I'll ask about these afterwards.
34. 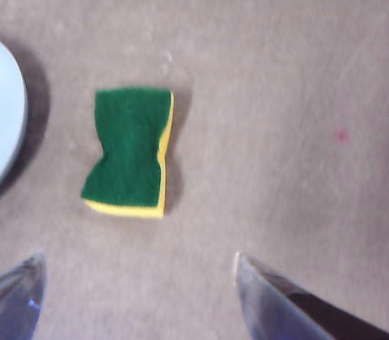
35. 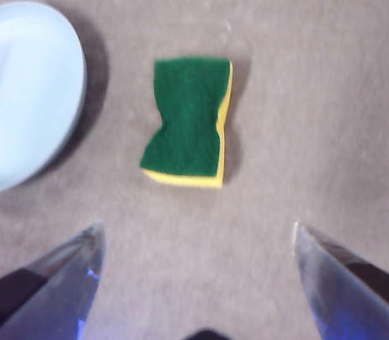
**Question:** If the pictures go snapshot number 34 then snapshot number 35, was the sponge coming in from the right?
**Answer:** No.

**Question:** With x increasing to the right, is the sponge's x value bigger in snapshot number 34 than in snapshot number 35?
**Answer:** No.

